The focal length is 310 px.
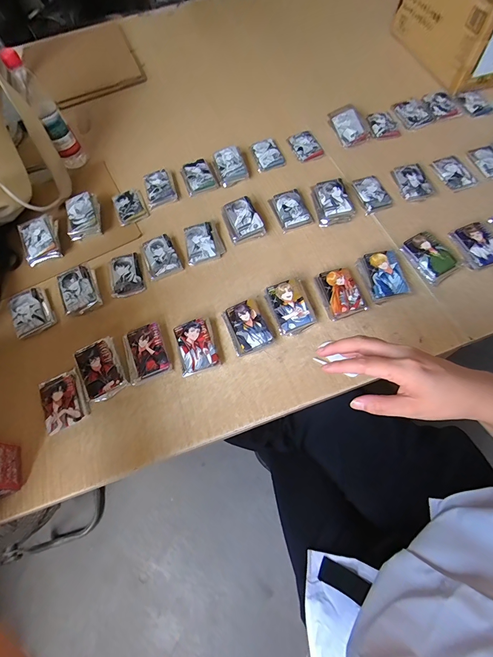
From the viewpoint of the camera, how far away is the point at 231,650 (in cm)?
86.0

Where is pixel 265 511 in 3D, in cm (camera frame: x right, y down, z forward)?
(6.3, 61.2, 102.1)

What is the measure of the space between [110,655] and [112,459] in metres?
0.822

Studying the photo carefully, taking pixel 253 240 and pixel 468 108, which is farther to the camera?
pixel 468 108

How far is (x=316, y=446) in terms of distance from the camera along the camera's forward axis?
554mm

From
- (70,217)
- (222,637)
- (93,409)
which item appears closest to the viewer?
(93,409)

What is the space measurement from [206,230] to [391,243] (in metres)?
0.363

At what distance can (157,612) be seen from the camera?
0.897 meters

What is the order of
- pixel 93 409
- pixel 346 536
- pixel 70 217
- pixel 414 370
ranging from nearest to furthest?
pixel 414 370, pixel 93 409, pixel 346 536, pixel 70 217

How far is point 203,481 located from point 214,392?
70.2 centimetres

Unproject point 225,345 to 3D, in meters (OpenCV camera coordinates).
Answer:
(-0.036, 0.029, 0.520)

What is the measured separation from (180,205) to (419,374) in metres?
0.571

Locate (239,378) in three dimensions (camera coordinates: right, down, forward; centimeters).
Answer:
(-1.2, 8.2, 49.9)

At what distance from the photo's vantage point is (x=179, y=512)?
39.78 inches

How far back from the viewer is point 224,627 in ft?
2.900

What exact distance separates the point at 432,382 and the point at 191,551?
3.241 feet

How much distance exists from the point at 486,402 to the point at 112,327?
0.556 m

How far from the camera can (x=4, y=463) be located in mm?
424

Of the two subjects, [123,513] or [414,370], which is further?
[123,513]

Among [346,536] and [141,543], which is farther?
[141,543]

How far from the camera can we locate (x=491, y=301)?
1.807 feet

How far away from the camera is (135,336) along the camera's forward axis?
51.5 centimetres

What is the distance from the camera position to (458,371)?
1.133 ft
